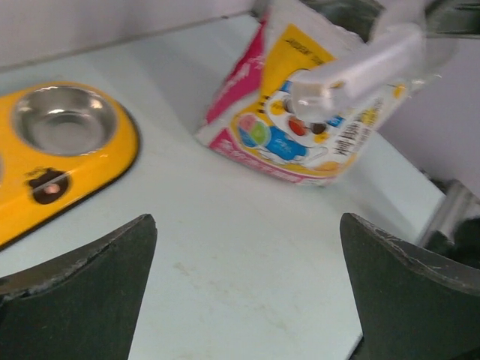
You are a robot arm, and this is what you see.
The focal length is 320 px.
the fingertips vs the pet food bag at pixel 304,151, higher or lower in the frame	Lower
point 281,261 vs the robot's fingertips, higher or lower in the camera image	Lower
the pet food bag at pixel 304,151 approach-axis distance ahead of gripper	25.8 cm
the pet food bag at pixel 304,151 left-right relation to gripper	Right
